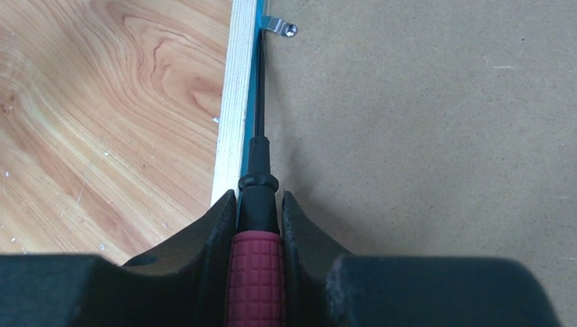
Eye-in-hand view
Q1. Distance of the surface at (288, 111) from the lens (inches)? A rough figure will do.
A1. 7 inches

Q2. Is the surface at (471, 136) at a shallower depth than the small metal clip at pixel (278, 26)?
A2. Yes

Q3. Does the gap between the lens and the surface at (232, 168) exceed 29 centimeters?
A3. No

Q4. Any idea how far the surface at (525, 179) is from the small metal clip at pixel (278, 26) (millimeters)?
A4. 133 millimeters

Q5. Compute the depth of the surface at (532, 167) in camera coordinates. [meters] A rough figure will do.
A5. 0.14 meters

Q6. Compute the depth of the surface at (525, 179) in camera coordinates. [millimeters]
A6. 139 millimeters

